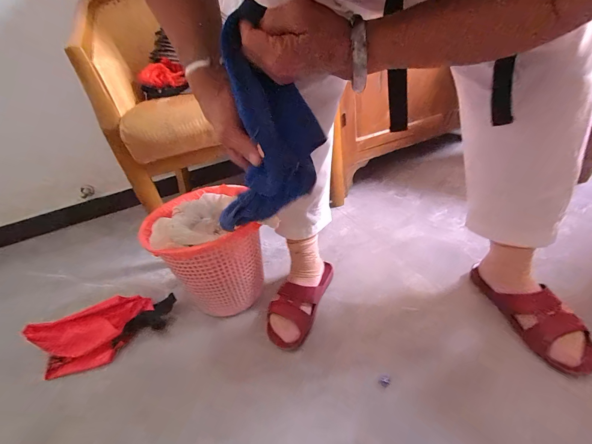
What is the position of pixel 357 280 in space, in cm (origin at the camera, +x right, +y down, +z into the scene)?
(15.4, 14.7, 69.8)

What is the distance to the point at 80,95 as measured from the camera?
115.0cm

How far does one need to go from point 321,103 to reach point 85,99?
122.4 cm

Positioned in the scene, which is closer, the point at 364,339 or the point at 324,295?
the point at 364,339

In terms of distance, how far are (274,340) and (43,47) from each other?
4.095 feet

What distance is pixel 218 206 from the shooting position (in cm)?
65.4

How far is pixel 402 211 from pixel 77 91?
1.350m

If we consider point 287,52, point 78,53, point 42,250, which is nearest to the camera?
point 287,52

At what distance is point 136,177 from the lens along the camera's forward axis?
2.303 ft

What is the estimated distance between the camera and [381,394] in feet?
1.498

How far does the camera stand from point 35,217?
108.4 cm

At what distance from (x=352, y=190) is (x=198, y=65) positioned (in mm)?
860

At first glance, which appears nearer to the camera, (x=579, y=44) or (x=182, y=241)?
(x=579, y=44)

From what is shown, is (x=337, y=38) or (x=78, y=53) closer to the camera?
(x=337, y=38)

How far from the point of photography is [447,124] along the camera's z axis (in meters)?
1.051

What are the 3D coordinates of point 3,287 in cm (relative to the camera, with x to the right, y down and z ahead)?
(-91.7, 20.4, 86.9)

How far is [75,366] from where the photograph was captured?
56.7 centimetres

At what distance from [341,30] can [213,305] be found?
570mm

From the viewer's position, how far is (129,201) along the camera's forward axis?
1278mm

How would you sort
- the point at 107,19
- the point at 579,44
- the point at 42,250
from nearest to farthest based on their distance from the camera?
1. the point at 579,44
2. the point at 107,19
3. the point at 42,250

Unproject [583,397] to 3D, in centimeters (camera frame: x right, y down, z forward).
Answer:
(45.0, 27.4, 43.3)

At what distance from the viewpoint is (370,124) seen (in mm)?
956

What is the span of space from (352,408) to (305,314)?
0.192 metres
